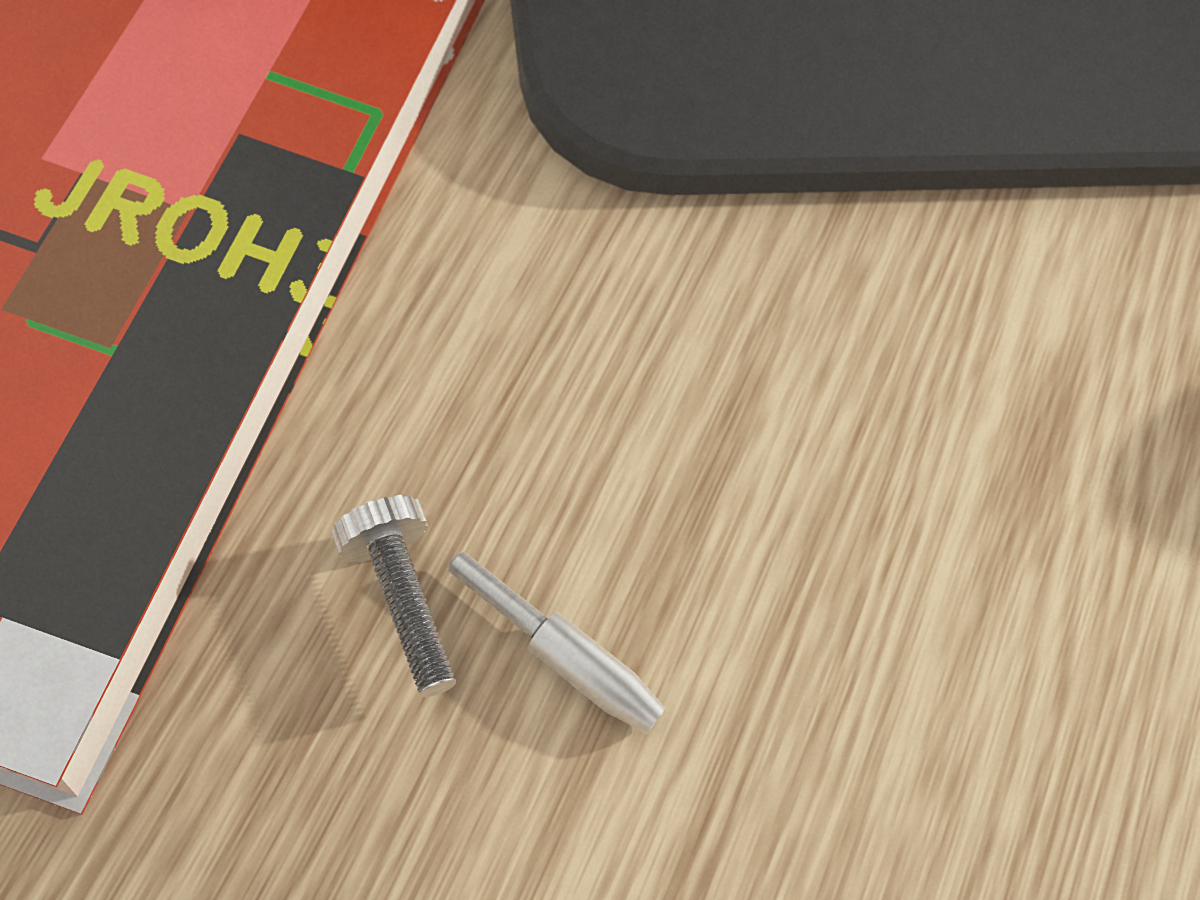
(1) Depth reading at the bolt located at (389, 556)? (in cm) Answer in JSON.
Solution: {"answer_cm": 22.0}
(2) Distance of the plug located at (566, 649) from the lens? (in cm) Answer in JSON.
Solution: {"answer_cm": 22.0}
(3) Quick one: depth of the point at (31, 746)? (in cm) Answer in JSON.
Solution: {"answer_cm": 19.3}
(4) At what distance from the camera does the point at (336, 254) appear? (in cm) Answer in JSON.
Solution: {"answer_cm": 24.5}
(5) What is the depth value of the point at (20, 473)? (in cm) Answer in JSON.
Solution: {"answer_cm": 21.0}
(6) Identify the one closer to the camera: the point at (741, 78) or the point at (825, 894). Answer in JSON.
Solution: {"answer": "point at (825, 894)"}
